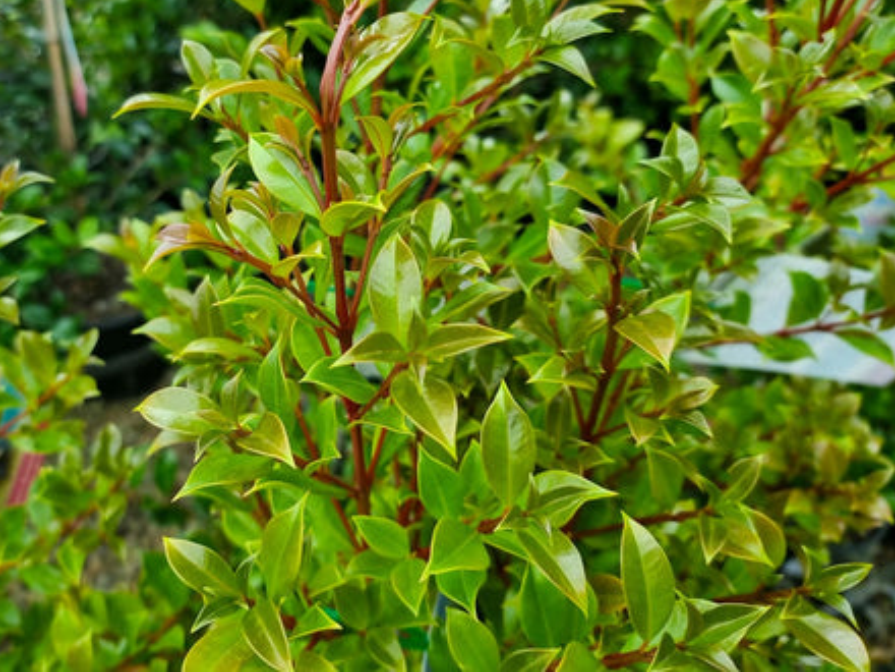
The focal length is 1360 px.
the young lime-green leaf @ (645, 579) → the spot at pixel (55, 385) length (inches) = 13.9
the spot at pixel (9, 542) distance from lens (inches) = 28.5
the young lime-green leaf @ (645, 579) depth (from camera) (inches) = 19.8
